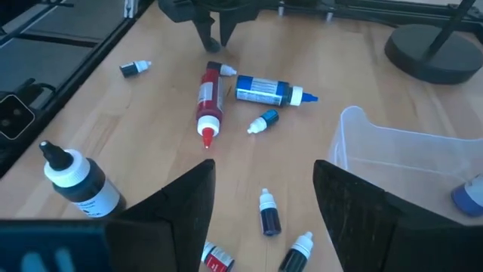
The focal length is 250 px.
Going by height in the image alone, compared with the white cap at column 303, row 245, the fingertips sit higher.
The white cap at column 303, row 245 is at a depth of 23.2 centimetres.
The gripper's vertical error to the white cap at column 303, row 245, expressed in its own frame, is 12.3 centimetres down.
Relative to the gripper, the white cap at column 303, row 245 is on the right.
